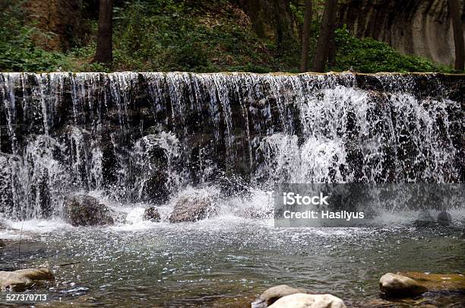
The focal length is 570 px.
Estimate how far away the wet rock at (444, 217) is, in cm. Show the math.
Endpoints: (436, 218), (451, 218)
Real size ≈ 29.6 cm
Size in the image = 451 − 436 = 15 px
Distance from the camera = focal length × real size / size in the image = 570 × 29.6 / 15 = 1124.8 cm
